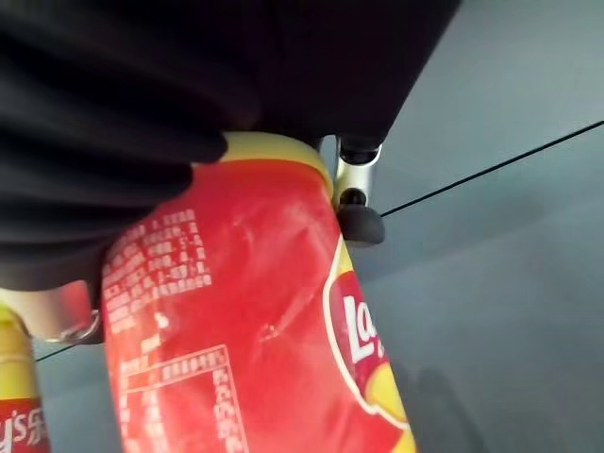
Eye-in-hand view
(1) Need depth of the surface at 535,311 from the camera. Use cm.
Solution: 19.3 cm
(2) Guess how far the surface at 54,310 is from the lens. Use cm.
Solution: 8.1 cm
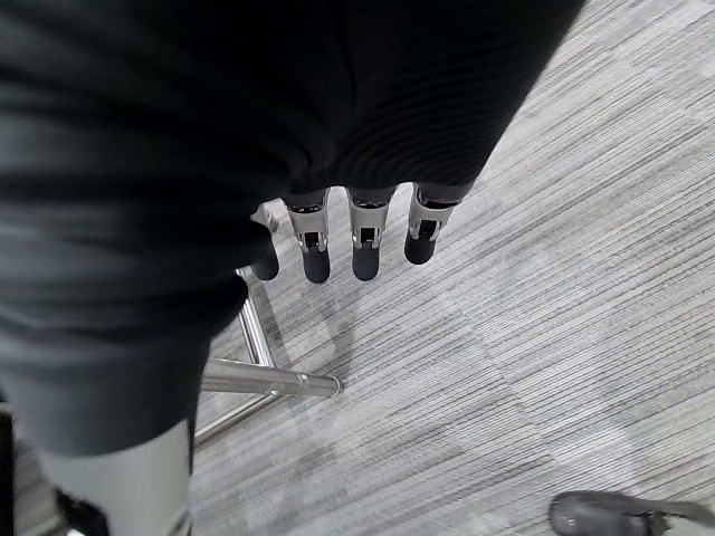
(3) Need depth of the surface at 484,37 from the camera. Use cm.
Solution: 5.6 cm
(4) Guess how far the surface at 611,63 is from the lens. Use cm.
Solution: 60.0 cm
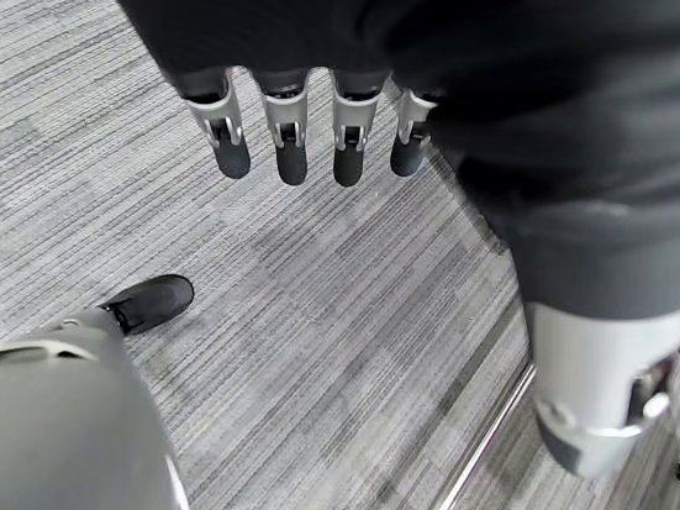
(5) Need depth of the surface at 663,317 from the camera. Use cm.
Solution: 6.2 cm
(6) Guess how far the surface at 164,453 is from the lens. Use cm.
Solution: 18.6 cm
